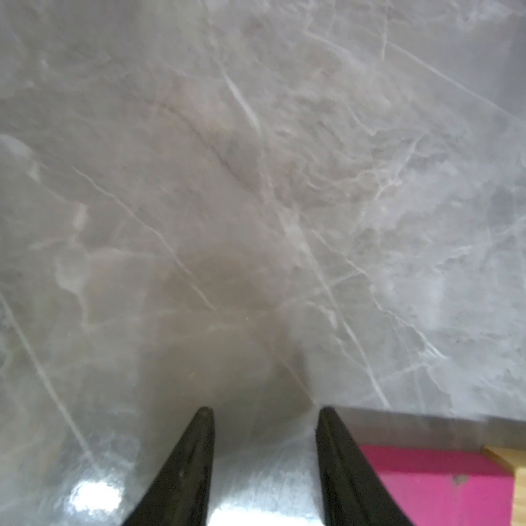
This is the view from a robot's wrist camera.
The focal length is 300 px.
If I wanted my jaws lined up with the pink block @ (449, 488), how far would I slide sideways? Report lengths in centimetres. 6.0 right
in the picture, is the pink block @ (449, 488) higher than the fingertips no
